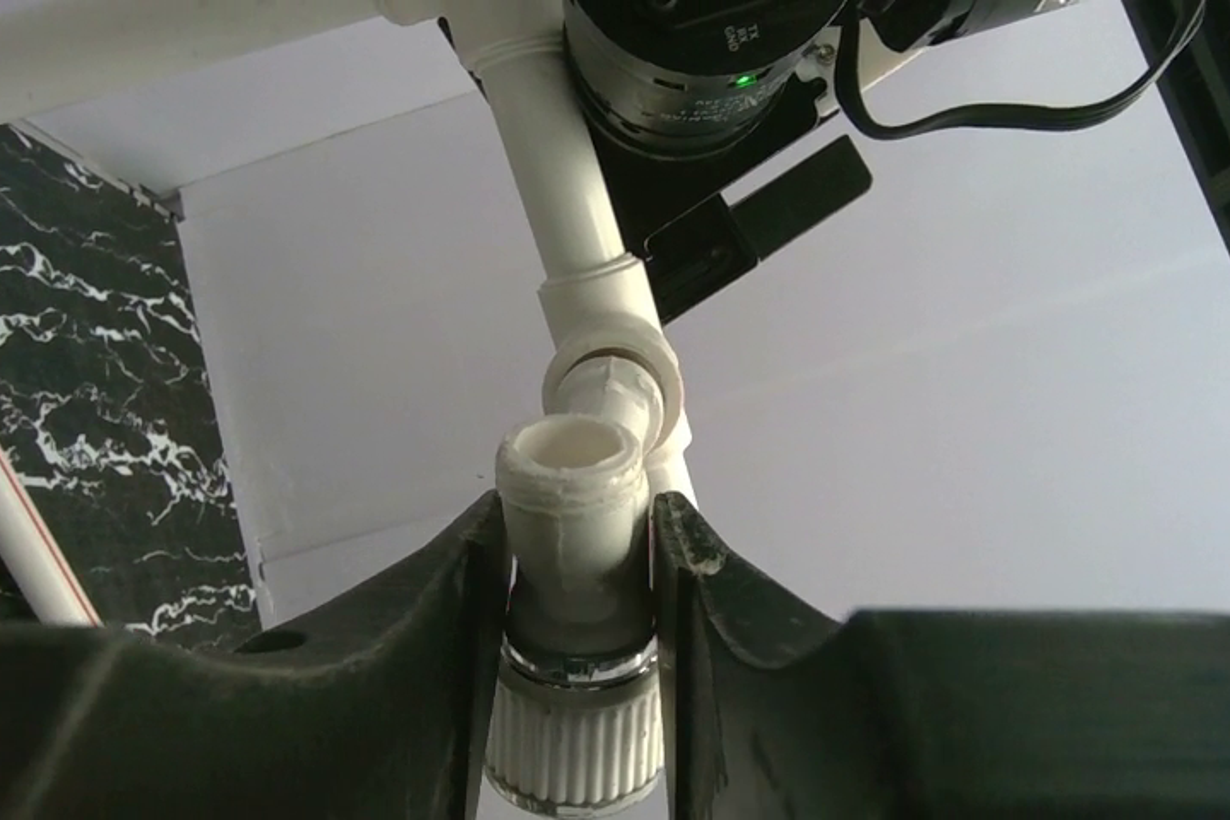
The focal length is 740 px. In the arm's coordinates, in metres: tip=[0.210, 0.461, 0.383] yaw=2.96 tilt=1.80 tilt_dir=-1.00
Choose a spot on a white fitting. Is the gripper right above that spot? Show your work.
White fitting: pixel (29, 60)
Going straight down, the gripper lands: left of the picture
Offset right in the picture ~ -0.147 m, ignoring height (the point only appears right of the landing spot because of the viewpoint)
Offset up in the picture ~ 0.053 m
Picture right, in the arm's axes = (cos(yaw), sin(yaw)) = (cos(2.96), sin(2.96)) = (-0.984, 0.181)
Picture up, in the arm's axes = (-sin(yaw), cos(yaw)) = (-0.181, -0.984)
Move = offset right * picture right + offset up * picture up = -0.147 * (-0.984, 0.181) + 0.053 * (-0.181, -0.984) = (0.135, -0.079) m
New position = tip + move = (0.210, 0.461) + (0.135, -0.079) = (0.345, 0.382) m
Length of the move = sqrt(0.135**2 + (-0.079)**2) = 0.156 m
Lined up (within 0.02 m)? 0.156 >= 0.02, so no
